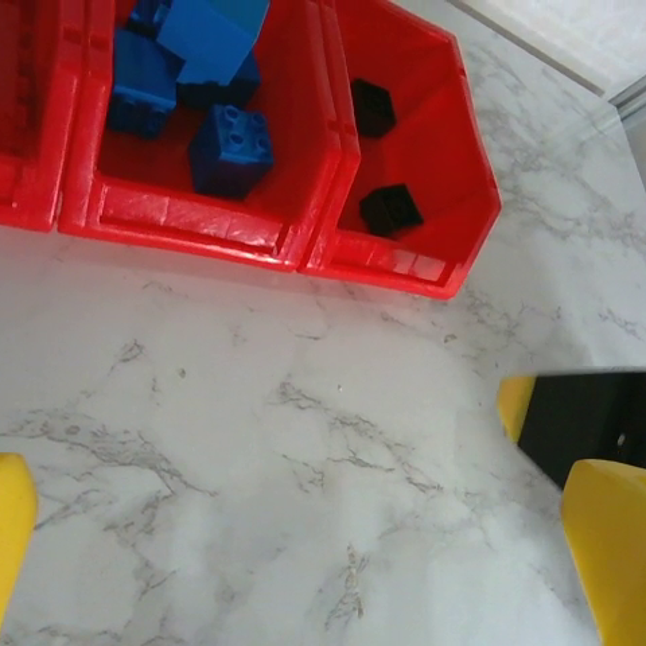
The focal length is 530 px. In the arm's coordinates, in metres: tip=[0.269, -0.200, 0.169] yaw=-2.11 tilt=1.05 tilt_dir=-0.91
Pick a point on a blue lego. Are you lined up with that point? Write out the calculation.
Blue lego: at (230, 151)
Where the gripper would land, going straight down: (92, 523)
Gap right in the image ≈ 0.030 m
Gap up in the image ≈ 0.180 m
Image right, in the arm's axes = (cos(yaw), sin(yaw)) = (cos(-2.11), sin(-2.11)) = (-0.513, -0.858)
Image up, in the arm's axes = (-sin(yaw), cos(yaw)) = (0.858, -0.513)
Move = gap right * image right + gap up * image up = 0.030 * (-0.513, -0.858) + 0.180 * (0.858, -0.513) = (0.139, -0.118) m
New position = tip + move = (0.269, -0.200) + (0.139, -0.118) = (0.408, -0.318) m
Length of the move = sqrt(0.139^2 + (-0.118)^2) = 0.182 m
Lined up (within 0.02 m)? 0.182 >= 0.02, so no
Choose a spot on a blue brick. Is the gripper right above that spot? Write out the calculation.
Blue brick: at (211, 34)
Where the gripper would land, going straight down: (92, 523)
Gap right in the image ≈ 0.000 m
Gap up in the image ≈ 0.205 m
Image right, in the arm's axes = (cos(yaw), sin(yaw)) = (cos(-2.11), sin(-2.11)) = (-0.513, -0.858)
Image up, in the arm's axes = (-sin(yaw), cos(yaw)) = (0.858, -0.513)
Move = gap right * image right + gap up * image up = 0.000 * (-0.513, -0.858) + 0.205 * (0.858, -0.513) = (0.176, -0.105) m
New position = tip + move = (0.269, -0.200) + (0.176, -0.105) = (0.445, -0.305) m
Length of the move = sqrt(0.176^2 + (-0.105)^2) = 0.205 m
Lined up (within 0.02 m)? 0.205 >= 0.02, so no
